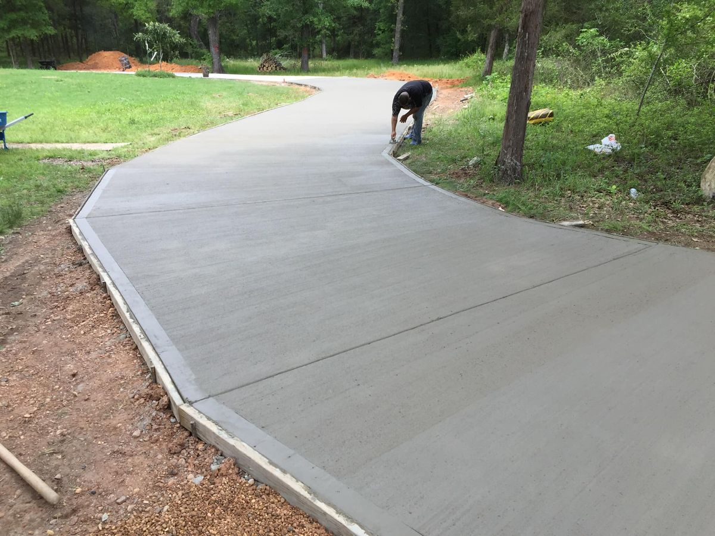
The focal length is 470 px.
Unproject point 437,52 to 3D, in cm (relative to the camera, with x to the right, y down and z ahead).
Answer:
(750, -2032, 4469)

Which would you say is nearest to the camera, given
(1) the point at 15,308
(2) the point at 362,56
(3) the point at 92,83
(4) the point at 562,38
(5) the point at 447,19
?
(1) the point at 15,308

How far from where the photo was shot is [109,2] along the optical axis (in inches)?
1734

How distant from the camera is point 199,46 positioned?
44.5m

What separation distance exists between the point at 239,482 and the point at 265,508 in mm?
200

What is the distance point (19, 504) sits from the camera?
1954mm

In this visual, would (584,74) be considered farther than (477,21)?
No

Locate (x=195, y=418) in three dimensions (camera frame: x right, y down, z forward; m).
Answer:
(-0.79, 0.73, 2.30)

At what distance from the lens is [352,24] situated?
48094 millimetres

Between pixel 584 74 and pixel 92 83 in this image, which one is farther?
pixel 92 83

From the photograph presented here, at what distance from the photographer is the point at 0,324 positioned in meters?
3.28

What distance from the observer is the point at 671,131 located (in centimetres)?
807

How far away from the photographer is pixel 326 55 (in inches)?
1767

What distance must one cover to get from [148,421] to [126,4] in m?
50.4

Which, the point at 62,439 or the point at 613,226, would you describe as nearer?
the point at 62,439

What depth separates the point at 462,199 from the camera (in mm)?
6211

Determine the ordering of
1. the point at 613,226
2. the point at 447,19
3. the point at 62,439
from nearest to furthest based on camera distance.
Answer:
1. the point at 62,439
2. the point at 613,226
3. the point at 447,19

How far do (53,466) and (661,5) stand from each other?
1692 centimetres

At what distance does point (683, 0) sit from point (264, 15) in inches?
1430

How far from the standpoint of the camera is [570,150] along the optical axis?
794 cm

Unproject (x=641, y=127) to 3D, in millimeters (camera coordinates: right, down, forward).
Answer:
(4996, -2469, 8336)

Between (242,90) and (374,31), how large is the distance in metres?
33.4

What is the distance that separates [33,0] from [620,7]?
145 ft
